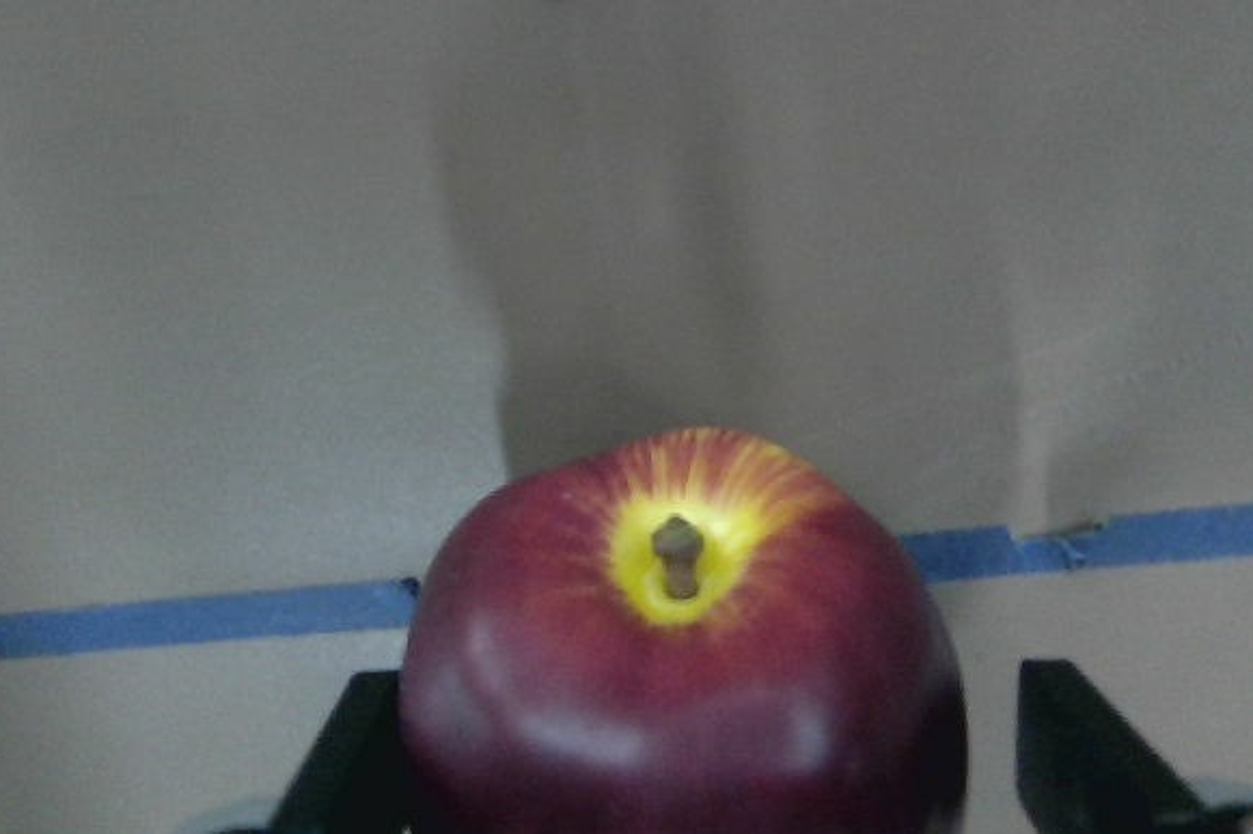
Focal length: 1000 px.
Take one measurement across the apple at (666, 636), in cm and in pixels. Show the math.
Real size ≈ 7.4 cm
Endpoints: (410, 636), (947, 636)
Size in pixels = 947 − 410 = 537 px
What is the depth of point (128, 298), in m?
0.167
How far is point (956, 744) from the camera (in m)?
0.135
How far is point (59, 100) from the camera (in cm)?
15.7
